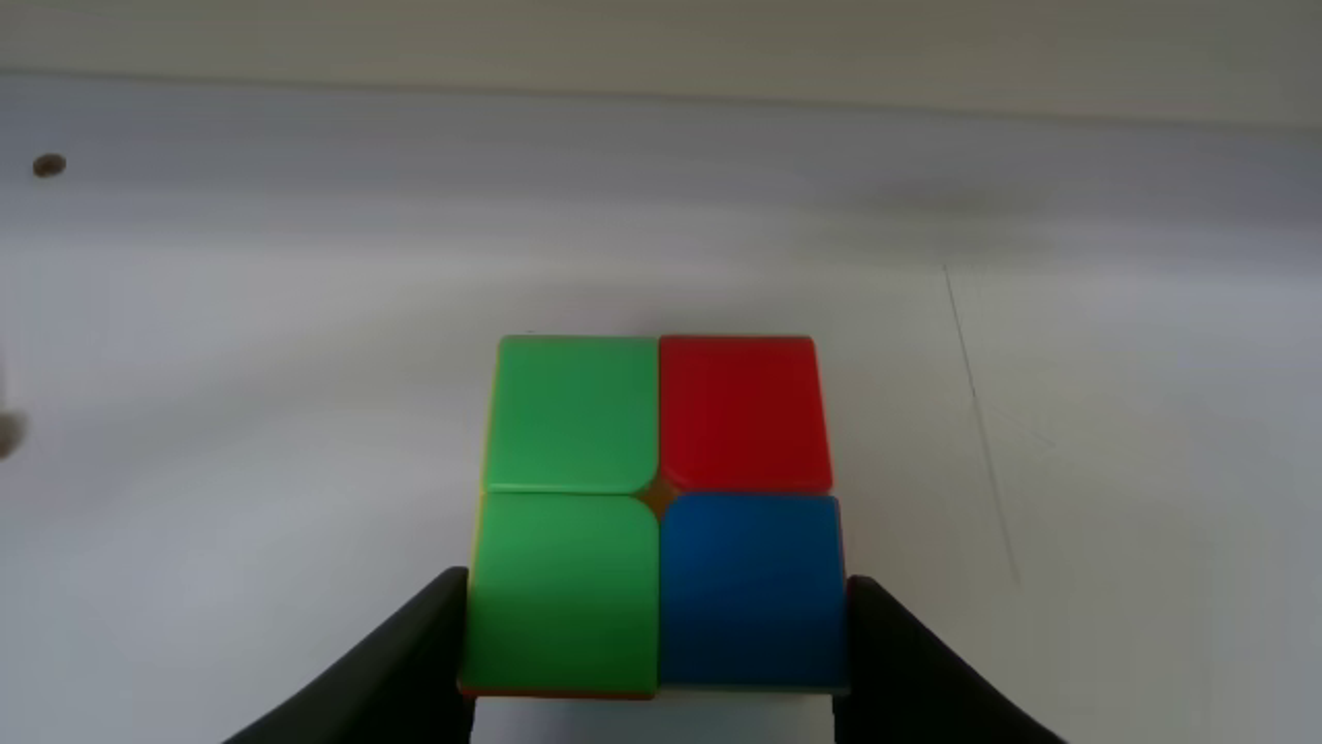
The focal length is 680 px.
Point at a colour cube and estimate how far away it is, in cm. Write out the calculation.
Position in the image: (589, 579)
Edges: (480, 517), (839, 517)
Apparent size = 839 - 480 = 359 px
Real size ≈ 5.4 cm
Depth = focal length * real size / apparent size = 680 * 5.4 / 359 = 10.2 cm
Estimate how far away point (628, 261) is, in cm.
19.1
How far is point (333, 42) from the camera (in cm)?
19.4
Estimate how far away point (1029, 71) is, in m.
0.207
